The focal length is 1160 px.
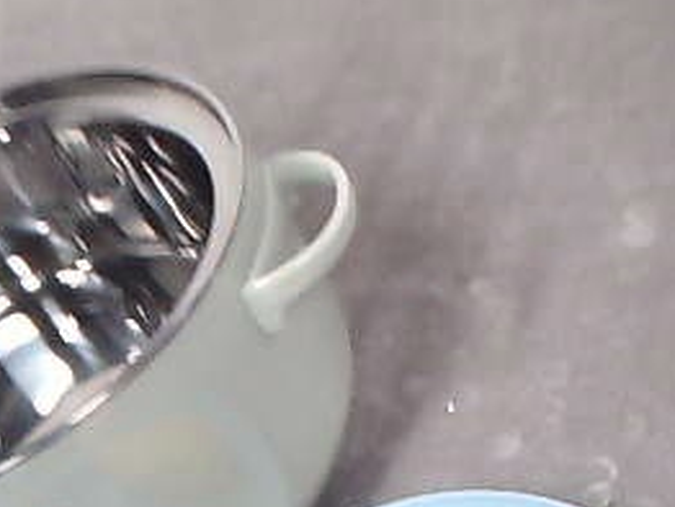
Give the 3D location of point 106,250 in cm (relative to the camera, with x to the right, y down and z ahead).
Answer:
(-10.3, -0.1, 52.0)

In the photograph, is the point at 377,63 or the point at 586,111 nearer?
the point at 586,111

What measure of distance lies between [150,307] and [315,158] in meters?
0.13

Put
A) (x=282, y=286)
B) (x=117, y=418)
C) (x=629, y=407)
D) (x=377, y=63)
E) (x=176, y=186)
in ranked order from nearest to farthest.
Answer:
(x=117, y=418) → (x=282, y=286) → (x=629, y=407) → (x=176, y=186) → (x=377, y=63)

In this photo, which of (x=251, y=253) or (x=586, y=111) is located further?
(x=586, y=111)

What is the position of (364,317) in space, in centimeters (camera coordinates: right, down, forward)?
(1.3, 3.0, 54.0)

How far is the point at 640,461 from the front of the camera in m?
0.43

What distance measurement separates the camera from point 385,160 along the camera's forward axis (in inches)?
24.50

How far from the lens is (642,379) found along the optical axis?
18.12 inches

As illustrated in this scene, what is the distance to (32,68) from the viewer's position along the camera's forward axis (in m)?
0.83

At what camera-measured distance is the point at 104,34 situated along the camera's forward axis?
0.83 m

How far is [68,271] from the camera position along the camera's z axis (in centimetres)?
52.0

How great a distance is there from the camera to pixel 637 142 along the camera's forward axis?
22.22 inches

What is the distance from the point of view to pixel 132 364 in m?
0.36

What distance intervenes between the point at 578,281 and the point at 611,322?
0.101 feet

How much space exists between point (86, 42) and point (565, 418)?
0.51 metres

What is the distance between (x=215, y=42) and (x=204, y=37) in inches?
0.48

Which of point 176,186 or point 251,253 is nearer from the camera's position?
point 251,253

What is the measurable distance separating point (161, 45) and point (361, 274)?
0.30 m

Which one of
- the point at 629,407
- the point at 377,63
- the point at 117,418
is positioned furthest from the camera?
the point at 377,63

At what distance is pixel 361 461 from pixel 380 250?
0.422 ft

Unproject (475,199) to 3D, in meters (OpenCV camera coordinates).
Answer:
(0.068, -0.027, 0.575)

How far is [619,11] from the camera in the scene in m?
0.65
